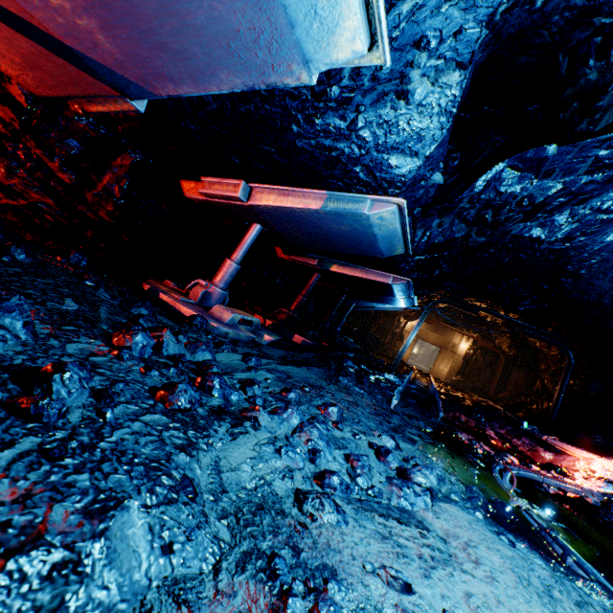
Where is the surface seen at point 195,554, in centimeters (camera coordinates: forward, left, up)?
(95, 34, -77)

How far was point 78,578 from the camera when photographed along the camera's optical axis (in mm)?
715

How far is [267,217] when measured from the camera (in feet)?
13.9

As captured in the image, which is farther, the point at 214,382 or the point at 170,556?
the point at 214,382

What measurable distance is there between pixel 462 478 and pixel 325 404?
1.73m

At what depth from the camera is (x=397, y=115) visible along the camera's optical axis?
8.29 feet

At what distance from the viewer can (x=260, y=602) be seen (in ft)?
2.89

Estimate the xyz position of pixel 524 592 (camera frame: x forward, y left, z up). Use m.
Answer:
(1.51, -1.07, -1.41)

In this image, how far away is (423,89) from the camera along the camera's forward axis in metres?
2.22

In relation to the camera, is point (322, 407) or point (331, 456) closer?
point (331, 456)

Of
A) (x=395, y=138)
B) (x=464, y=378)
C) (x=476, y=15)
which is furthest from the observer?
(x=464, y=378)

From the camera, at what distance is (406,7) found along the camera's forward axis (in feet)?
5.11

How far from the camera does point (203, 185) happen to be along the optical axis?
158 inches

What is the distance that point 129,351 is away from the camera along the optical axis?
185 centimetres

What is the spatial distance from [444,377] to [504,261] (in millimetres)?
16504

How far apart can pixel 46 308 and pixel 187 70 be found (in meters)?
1.69

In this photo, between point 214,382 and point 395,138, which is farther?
point 395,138

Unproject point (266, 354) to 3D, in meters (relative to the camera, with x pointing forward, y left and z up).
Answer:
(4.04, 0.52, -0.64)

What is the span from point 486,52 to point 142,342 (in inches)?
171

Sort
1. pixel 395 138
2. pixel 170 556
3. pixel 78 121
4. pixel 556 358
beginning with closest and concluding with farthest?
pixel 170 556, pixel 395 138, pixel 78 121, pixel 556 358

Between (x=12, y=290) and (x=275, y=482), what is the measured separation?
1.92 meters

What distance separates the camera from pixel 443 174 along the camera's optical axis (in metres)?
3.50

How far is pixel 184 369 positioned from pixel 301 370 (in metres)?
2.04
